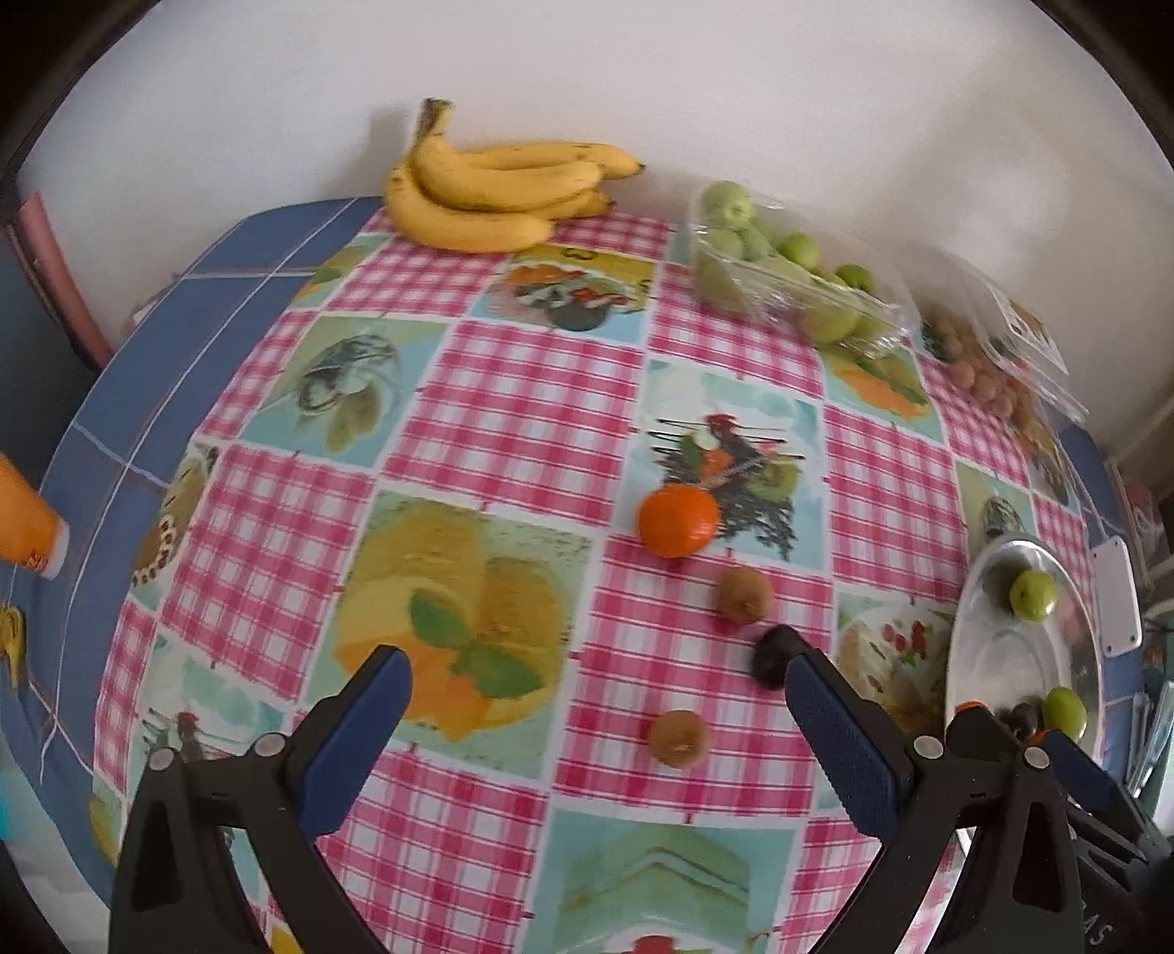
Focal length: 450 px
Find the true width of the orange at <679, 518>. 3.7 centimetres
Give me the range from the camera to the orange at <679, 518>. 19.0 centimetres
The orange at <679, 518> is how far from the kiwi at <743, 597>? 4.5 centimetres
